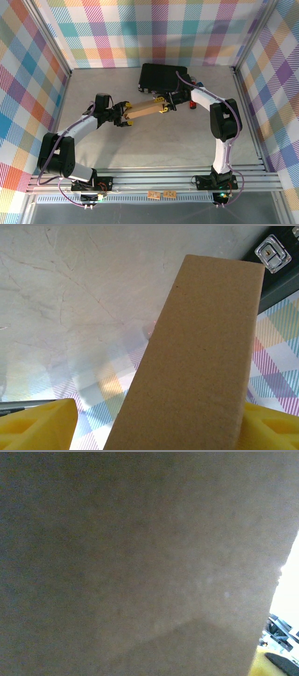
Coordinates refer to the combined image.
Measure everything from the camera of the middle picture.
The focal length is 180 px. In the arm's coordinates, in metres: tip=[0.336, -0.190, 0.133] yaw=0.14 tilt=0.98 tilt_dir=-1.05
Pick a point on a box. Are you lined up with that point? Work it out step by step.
Box: pixel (196, 366)
Where the gripper would land, going straight down: (61, 241)
Gap right in the picture: about 0.026 m
Gap up in the picture: about 0.026 m, ignoring height (the point only appears below the landing spot because of the viewpoint)
Picture right, in the arm's axes = (cos(yaw), sin(yaw)) = (cos(0.14), sin(0.14)) = (0.990, 0.140)
Picture up, in the arm's axes = (-sin(yaw), cos(yaw)) = (-0.140, 0.990)
Move = gap right * picture right + gap up * picture up = 0.026 * (0.990, 0.140) + 0.026 * (-0.140, 0.990) = (0.022, 0.029) m
Target = tip + move = (0.336, -0.190) + (0.022, 0.029) = (0.358, -0.161) m
Length of the move = sqrt(0.022^2 + 0.029^2) = 0.036 m
Lined up (within 0.02 m)? 0.036 >= 0.02, so no
